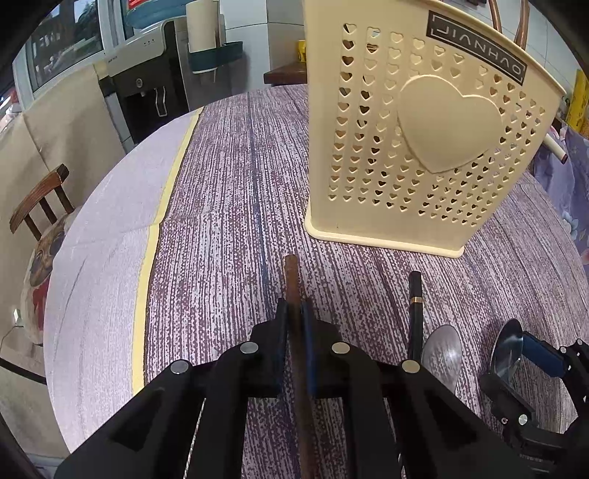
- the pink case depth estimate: Not in view.
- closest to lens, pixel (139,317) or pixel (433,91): Pixel (433,91).
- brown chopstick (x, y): (293,279)
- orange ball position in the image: Can't see any orange ball.
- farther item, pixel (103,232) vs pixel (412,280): Pixel (103,232).
